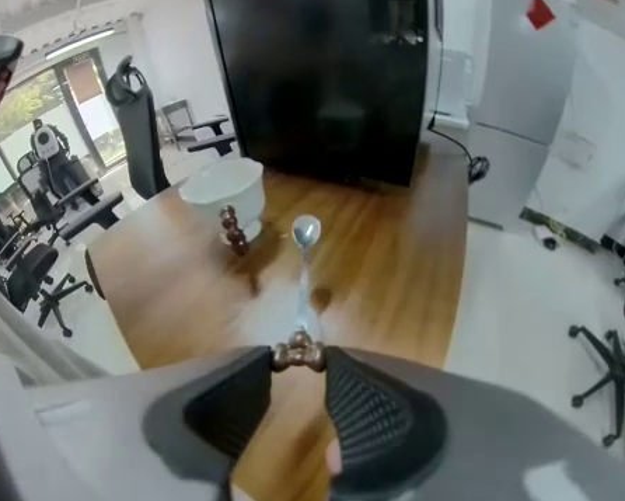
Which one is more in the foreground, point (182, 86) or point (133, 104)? Of point (182, 86) and point (133, 104), the lower depth value goes to point (133, 104).
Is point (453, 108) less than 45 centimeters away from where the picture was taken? No.
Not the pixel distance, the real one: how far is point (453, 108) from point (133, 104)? The direct distance between point (453, 108) and point (133, 104) works out to 127.7 centimeters.
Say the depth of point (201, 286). Point (201, 286) has a depth from the camera of 23.0 centimeters.
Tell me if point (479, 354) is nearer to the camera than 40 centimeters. No.
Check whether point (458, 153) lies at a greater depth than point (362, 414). Yes.
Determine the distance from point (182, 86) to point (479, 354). Taking depth into account, point (182, 86) and point (479, 354) are 468.1 centimeters apart.
